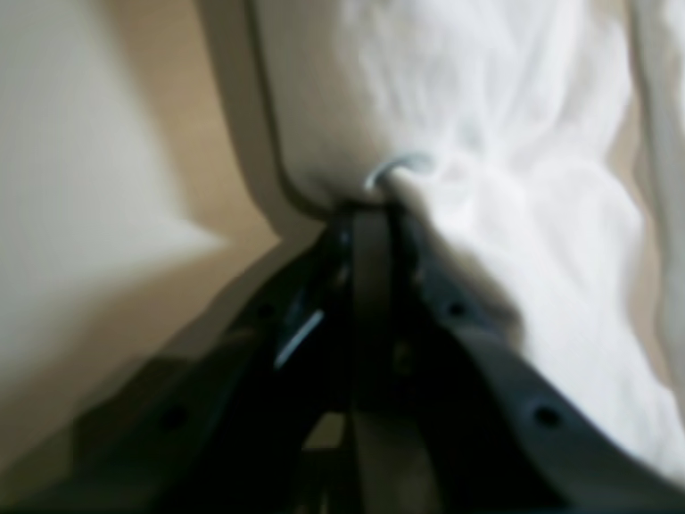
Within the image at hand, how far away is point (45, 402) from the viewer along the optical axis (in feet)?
0.314

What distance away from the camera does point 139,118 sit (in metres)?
0.107

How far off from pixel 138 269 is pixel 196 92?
0.043 m

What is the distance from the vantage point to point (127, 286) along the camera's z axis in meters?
0.104

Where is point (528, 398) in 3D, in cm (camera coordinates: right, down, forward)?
(2.6, 2.0, 6.6)

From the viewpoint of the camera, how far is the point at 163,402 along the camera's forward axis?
6.8cm

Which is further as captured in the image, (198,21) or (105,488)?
(198,21)

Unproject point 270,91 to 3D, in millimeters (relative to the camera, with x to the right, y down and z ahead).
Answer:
(-17, -40, 118)

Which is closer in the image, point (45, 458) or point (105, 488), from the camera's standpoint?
point (105, 488)

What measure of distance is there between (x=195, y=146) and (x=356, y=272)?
4.7 centimetres

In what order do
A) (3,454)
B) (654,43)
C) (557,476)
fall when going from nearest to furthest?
(557,476)
(3,454)
(654,43)

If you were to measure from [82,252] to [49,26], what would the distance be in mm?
45

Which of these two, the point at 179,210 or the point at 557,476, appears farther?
the point at 179,210

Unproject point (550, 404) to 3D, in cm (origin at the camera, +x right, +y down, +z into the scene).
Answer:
(2.9, 2.0, 6.5)

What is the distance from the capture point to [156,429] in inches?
2.50

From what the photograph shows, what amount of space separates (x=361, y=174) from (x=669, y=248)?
16.4 cm

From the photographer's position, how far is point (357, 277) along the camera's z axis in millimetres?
104

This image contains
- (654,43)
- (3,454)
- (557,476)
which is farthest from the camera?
(654,43)

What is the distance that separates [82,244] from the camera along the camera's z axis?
0.328 ft

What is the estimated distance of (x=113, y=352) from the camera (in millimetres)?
102

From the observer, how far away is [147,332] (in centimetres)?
10.6
